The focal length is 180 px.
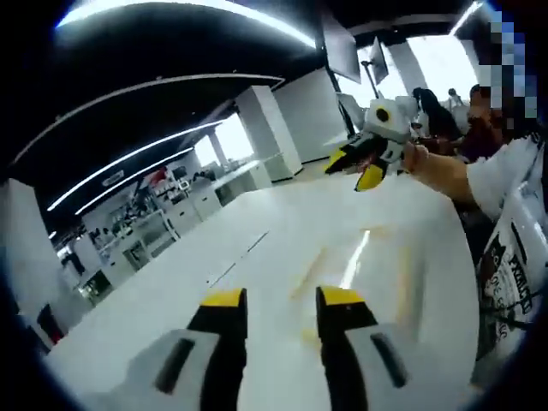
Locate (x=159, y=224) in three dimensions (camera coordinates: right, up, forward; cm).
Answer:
(-138.9, -23.6, 179.1)

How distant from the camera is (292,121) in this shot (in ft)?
14.212

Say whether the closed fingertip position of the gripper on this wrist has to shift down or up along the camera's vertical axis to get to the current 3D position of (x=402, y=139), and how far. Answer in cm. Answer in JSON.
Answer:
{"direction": "up", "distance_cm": 14.5}

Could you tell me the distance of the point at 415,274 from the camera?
217mm

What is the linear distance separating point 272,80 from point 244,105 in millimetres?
996

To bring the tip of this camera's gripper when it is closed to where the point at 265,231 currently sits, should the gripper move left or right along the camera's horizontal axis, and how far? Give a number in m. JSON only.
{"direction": "left", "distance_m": 0.034}

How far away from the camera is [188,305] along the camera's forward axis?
0.358 meters

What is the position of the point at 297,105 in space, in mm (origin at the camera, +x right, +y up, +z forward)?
(497, 2501, 4076)

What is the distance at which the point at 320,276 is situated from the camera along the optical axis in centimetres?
31.4

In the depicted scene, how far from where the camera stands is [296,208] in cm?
59.3

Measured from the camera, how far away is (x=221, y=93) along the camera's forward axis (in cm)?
339.0

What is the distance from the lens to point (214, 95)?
3.312 meters

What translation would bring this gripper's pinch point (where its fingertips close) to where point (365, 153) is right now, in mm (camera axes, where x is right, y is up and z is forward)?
(124, 121, 99)

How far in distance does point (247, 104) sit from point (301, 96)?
4.480ft

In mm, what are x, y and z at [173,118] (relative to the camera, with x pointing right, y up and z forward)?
(-2396, 1972, 3299)

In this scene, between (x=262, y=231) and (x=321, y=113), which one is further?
(x=321, y=113)

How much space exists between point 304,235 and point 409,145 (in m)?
0.320

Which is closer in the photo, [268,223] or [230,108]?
[268,223]

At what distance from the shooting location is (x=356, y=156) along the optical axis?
0.220 meters

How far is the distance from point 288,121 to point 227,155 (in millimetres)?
2077

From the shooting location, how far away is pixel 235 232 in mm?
613

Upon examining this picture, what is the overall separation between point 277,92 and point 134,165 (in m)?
4.275

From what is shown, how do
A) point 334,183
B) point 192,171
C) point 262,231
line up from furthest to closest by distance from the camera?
point 192,171 → point 334,183 → point 262,231

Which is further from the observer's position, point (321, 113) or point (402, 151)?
point (321, 113)

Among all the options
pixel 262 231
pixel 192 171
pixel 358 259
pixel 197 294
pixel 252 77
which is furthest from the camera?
pixel 192 171

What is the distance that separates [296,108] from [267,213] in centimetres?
429.6

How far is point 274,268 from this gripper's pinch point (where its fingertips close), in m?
0.276
